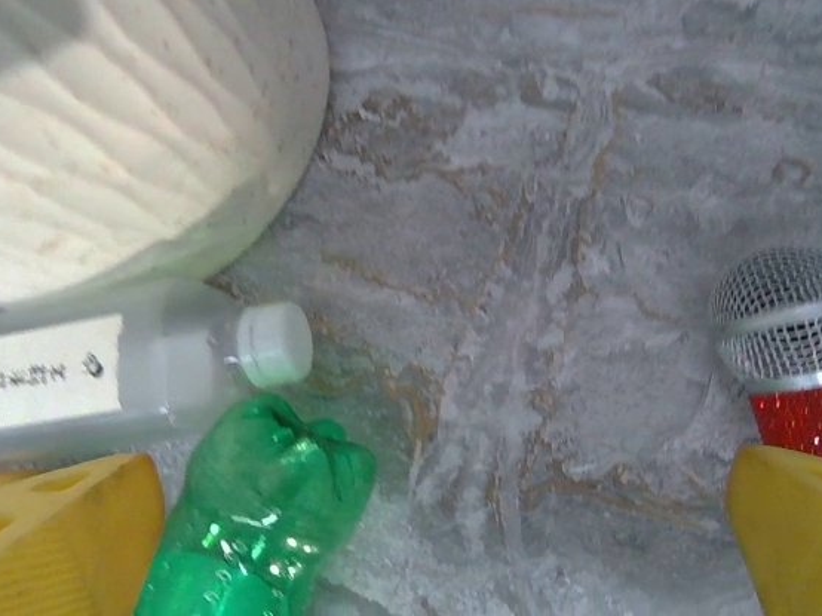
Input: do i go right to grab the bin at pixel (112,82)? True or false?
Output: False
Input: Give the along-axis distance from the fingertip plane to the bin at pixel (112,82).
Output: 0.09m
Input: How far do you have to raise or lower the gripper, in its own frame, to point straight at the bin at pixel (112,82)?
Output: 0.05m up
